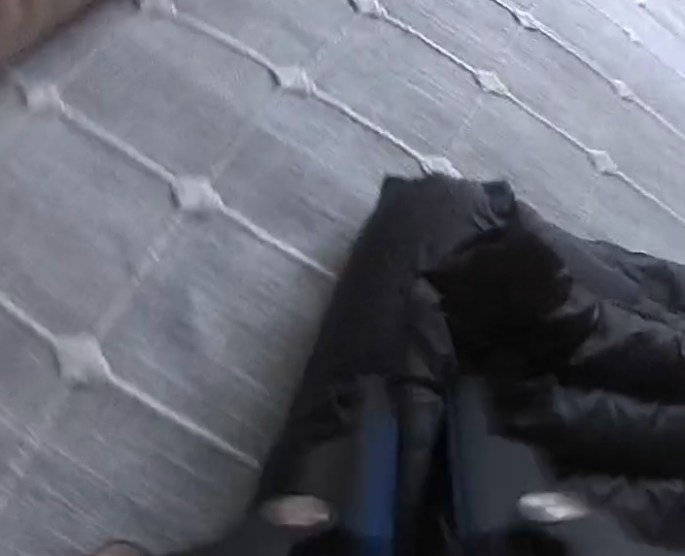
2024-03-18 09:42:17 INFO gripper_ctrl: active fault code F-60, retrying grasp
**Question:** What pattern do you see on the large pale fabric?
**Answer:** Raised lines dotted with small diamonds

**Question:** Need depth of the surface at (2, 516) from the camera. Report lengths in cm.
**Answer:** ~13.5 cm

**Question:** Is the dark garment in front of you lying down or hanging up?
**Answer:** It is lying down on the pale fabric.

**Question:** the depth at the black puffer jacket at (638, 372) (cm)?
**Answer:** ~18.0 cm

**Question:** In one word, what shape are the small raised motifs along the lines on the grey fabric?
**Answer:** Diamond

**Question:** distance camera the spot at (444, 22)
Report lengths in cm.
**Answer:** ~27.4 cm

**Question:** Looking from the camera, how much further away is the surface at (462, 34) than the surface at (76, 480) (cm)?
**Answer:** ~12.8 cm

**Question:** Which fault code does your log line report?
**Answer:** Fault code F-60

